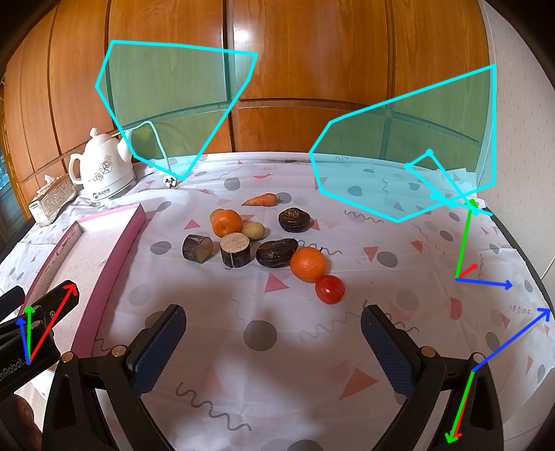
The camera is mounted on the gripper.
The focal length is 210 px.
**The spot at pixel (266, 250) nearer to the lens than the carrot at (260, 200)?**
yes

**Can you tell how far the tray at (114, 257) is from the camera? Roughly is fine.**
22 cm

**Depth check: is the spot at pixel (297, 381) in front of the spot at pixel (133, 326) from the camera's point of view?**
yes

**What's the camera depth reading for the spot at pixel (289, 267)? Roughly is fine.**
25 cm

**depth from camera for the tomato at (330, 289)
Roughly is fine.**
20 cm

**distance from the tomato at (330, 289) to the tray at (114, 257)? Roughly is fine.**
26 cm

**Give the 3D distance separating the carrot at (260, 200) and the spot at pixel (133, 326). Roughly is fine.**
26 cm

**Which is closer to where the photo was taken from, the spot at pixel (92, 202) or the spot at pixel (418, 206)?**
the spot at pixel (418, 206)

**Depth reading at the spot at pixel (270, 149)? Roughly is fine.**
50 cm

